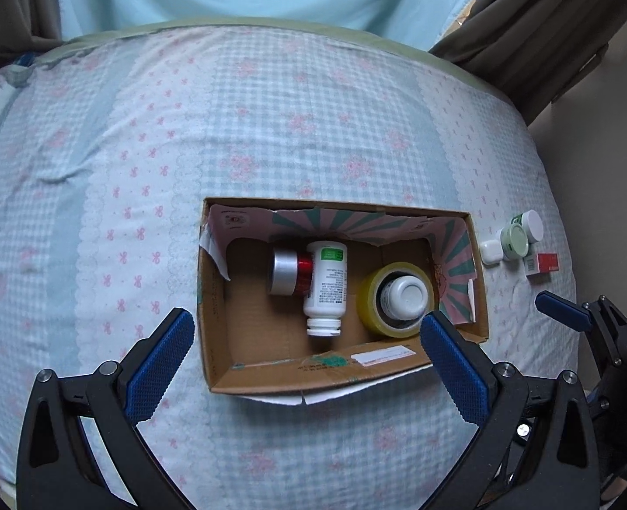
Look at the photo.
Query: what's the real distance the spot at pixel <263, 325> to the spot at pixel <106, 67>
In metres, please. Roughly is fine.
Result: about 0.54m
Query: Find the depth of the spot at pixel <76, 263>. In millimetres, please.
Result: about 242mm
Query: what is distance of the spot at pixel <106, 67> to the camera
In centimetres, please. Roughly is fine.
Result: about 30cm
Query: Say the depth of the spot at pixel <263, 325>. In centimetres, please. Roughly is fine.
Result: about 30cm
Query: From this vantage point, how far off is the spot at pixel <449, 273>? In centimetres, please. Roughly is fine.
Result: about 33cm
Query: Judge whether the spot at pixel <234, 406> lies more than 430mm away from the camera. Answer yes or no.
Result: no
